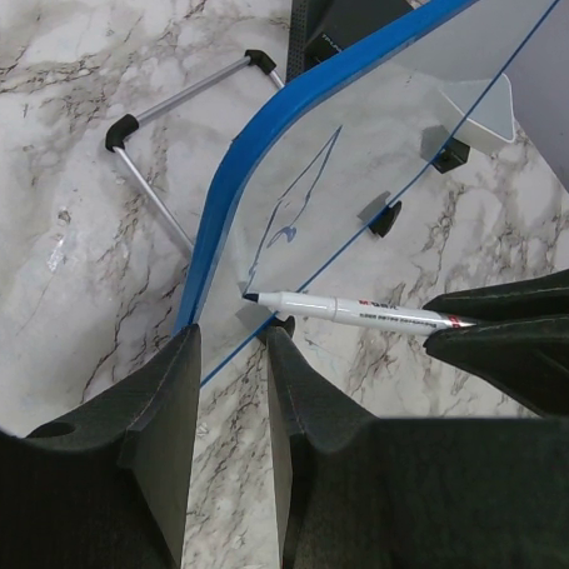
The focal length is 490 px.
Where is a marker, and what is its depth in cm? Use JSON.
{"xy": [358, 313], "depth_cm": 18.4}
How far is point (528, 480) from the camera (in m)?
0.03
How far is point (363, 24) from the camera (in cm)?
36.7
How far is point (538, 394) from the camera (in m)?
0.19
